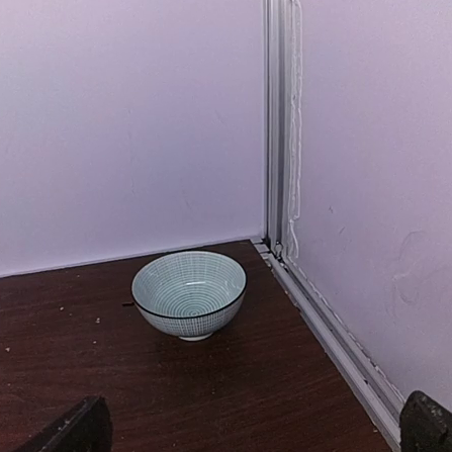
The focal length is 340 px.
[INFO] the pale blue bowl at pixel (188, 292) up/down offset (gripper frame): down by 11 centimetres
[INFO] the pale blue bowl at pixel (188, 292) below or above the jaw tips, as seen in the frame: above
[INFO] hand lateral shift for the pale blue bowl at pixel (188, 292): left by 7 centimetres
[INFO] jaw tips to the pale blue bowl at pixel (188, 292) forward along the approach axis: 24 centimetres
